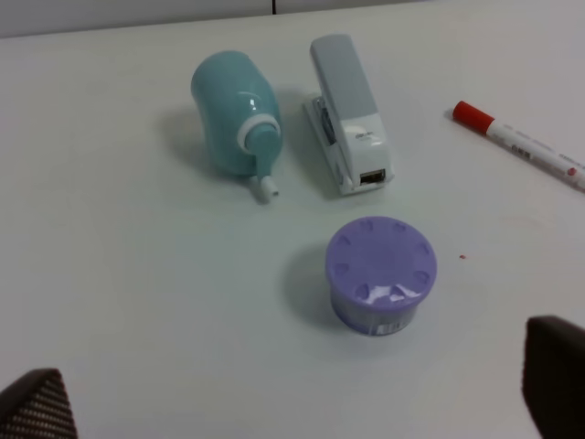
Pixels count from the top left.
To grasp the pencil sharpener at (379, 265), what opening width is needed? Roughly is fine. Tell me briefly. Around 0.07 m, I'd say.
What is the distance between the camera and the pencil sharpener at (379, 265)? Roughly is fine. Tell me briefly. Roughly 0.36 m.
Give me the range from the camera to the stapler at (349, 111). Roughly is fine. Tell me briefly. The stapler at (349, 111) sits about 0.44 m away.
